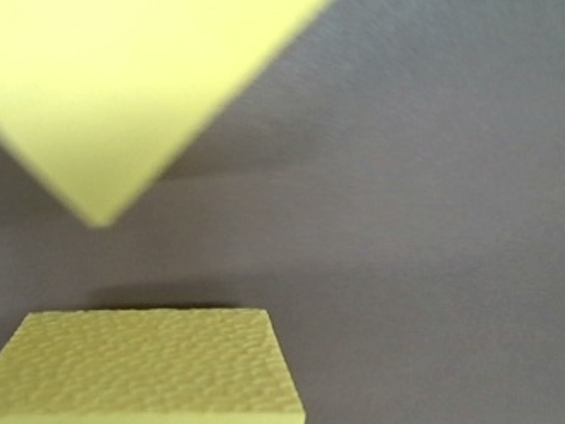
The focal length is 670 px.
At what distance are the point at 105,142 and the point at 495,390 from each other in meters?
0.143

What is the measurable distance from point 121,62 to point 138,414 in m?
0.060

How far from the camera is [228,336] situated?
0.148m

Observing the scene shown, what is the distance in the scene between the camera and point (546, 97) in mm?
189

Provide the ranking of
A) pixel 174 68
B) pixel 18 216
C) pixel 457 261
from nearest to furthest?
pixel 174 68
pixel 18 216
pixel 457 261

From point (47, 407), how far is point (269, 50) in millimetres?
72

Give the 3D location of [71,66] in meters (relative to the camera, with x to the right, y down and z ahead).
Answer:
(-0.036, -0.025, 0.112)

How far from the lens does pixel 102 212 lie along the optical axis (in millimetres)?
118

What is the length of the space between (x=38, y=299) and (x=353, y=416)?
0.318ft

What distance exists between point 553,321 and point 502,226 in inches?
1.30

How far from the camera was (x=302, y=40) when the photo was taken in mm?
176

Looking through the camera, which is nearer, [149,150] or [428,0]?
[149,150]

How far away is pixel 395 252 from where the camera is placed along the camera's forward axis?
0.623 feet

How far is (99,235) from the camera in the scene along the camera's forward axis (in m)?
0.176

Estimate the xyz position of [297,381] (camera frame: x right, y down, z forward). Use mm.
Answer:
(4, 49, 192)

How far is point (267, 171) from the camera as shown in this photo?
0.591ft

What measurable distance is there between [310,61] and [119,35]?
2.91 inches

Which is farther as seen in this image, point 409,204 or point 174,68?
point 409,204

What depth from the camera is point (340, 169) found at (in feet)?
0.601

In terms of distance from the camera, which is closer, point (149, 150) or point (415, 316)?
point (149, 150)

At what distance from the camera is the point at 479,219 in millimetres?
192

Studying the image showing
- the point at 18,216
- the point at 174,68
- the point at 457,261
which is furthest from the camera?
the point at 457,261

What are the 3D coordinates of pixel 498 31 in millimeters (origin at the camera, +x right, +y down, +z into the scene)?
(55, -46, 184)
